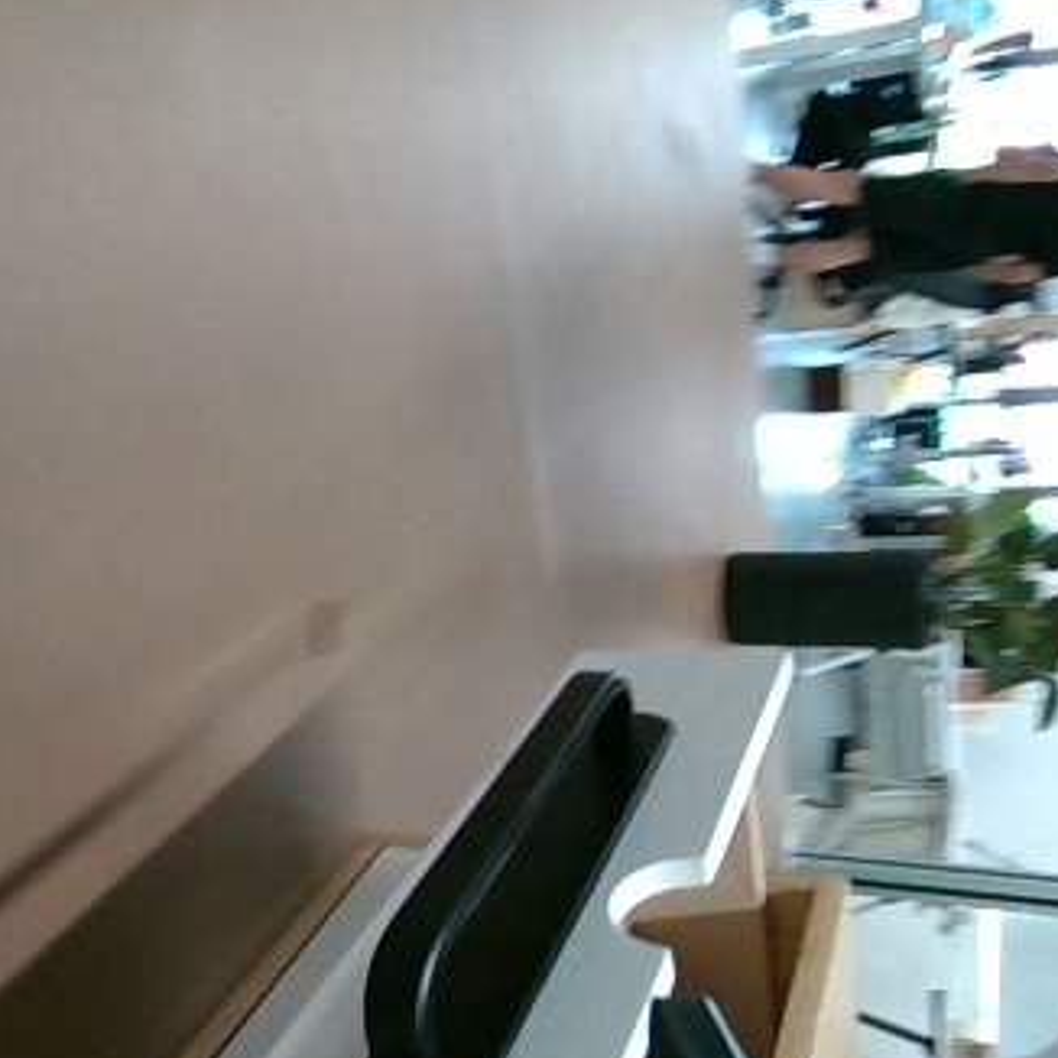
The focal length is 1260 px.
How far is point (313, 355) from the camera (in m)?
0.537
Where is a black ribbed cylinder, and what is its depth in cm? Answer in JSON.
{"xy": [780, 598], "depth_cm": 118.7}
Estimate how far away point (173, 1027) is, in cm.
44.3
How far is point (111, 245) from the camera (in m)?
0.417
